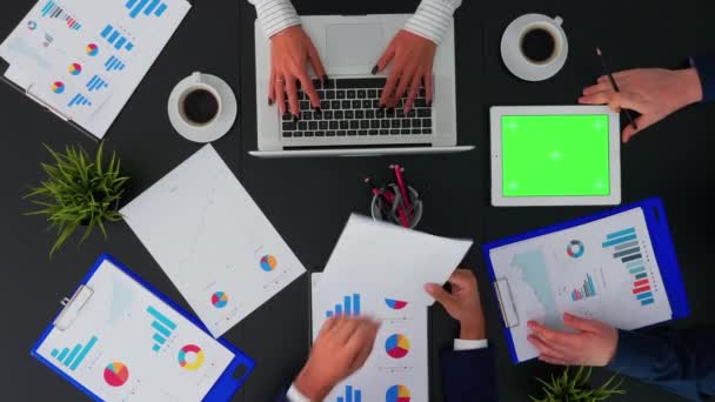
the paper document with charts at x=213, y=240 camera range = 1.42 m
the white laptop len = 0.36 m
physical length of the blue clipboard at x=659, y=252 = 0.35 m
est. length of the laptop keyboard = 0.27 m
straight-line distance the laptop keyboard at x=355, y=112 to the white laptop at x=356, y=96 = 0.03 m
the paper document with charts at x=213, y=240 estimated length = 0.30 m
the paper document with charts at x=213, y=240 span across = 0.21 m
